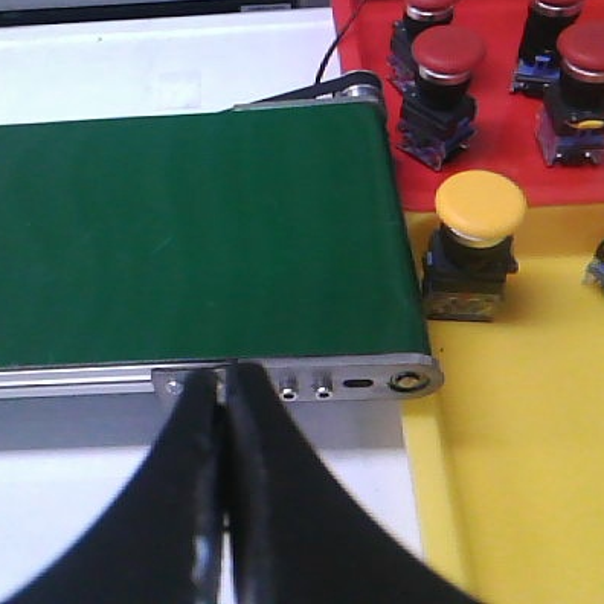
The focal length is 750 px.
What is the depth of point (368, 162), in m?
0.358
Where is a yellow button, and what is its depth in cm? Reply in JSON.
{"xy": [478, 200], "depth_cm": 32.6}
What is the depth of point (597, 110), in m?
0.403
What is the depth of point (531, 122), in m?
0.461
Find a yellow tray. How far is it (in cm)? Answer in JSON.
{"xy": [563, 444], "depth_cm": 32.8}
